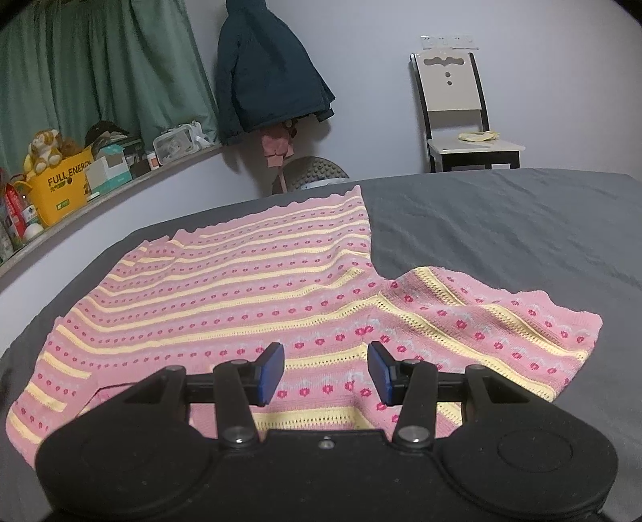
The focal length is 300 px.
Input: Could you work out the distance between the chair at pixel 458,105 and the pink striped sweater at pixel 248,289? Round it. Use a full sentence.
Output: The actual distance between the chair at pixel 458,105 and the pink striped sweater at pixel 248,289 is close to 1.6 m.
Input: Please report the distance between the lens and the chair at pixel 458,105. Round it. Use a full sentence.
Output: The chair at pixel 458,105 lies at roughly 1.3 m from the camera.
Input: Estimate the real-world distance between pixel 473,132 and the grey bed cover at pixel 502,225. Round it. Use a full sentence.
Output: The distance separating pixel 473,132 and the grey bed cover at pixel 502,225 is roughly 1.3 m.
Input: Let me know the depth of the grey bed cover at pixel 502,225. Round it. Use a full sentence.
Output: Judging by eye, the grey bed cover at pixel 502,225 is 0.3 m from the camera.
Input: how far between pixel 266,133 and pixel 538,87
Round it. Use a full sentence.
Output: A string stretched from pixel 266,133 to pixel 538,87 would measure 1.7 m.
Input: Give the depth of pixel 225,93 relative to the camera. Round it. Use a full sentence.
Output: From the viewpoint of this photo, pixel 225,93 is 1.1 m away.
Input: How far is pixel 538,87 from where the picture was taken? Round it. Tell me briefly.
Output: Along the camera's viewing axis, pixel 538,87 is 1.2 m out.
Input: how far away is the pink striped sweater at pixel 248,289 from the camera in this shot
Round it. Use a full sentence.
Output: Measured from the camera, the pink striped sweater at pixel 248,289 is 0.3 m away.
